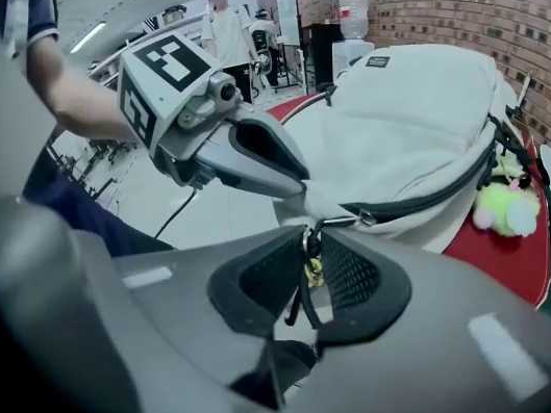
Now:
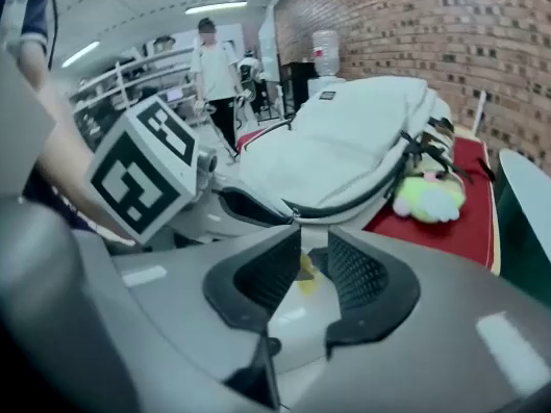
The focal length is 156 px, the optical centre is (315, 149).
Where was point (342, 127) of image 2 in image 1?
[406, 103]
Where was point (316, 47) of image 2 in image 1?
[342, 6]
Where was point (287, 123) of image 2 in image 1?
[326, 96]
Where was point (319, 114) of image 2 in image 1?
[369, 85]
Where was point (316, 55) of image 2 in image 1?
[341, 16]
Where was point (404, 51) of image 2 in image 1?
[445, 18]
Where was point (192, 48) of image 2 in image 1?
[203, 15]
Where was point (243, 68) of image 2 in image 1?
[257, 33]
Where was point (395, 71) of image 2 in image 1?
[432, 38]
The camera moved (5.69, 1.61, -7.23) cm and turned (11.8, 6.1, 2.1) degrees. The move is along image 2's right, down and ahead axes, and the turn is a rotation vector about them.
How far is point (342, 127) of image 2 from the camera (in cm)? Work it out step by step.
Same point in image 1: (406, 103)
Lens distortion: too large to triangulate
Depth by eye ≈ 30.3 cm
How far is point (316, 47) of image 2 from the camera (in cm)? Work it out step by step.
Same point in image 1: (342, 6)
Lens distortion: too large to triangulate
Depth by eye ≈ 132.5 cm
